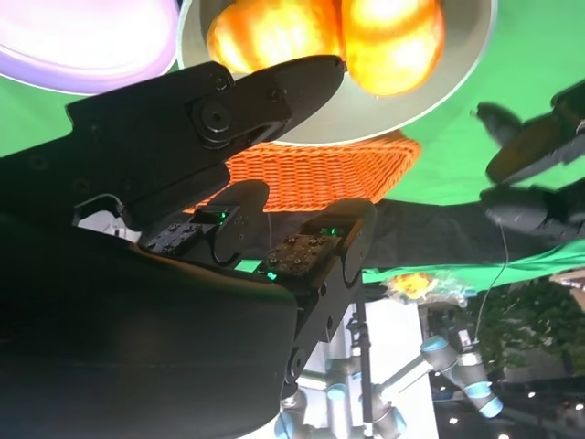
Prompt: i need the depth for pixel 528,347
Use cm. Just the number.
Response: 369.6

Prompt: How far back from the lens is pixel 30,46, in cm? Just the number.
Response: 29.9

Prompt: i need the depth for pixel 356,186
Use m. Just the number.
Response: 0.522

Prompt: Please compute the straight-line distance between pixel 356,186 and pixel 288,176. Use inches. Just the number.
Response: 4.0

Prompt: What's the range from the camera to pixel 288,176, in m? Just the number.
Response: 0.522

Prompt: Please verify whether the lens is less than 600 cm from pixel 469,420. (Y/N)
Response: Y.

